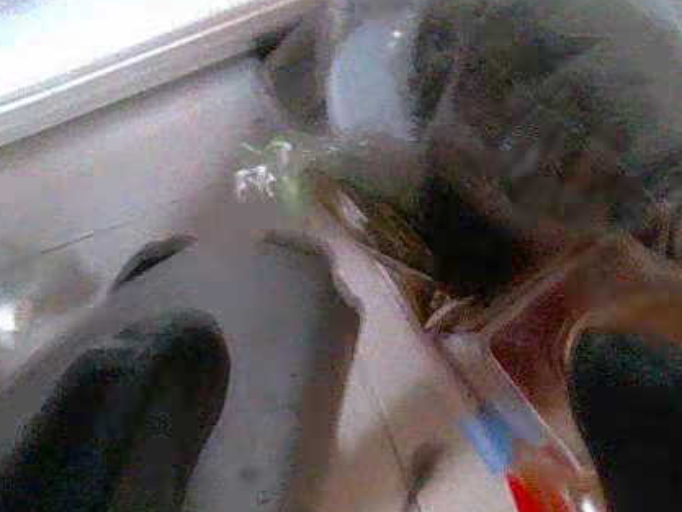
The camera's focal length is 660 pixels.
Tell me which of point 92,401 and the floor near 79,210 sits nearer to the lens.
point 92,401
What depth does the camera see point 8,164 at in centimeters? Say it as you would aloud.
fifty-seven centimetres
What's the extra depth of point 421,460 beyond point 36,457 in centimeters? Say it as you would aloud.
forty-nine centimetres
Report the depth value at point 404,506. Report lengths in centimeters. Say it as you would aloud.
fifty-five centimetres
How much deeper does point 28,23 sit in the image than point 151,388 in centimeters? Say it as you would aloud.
forty-one centimetres
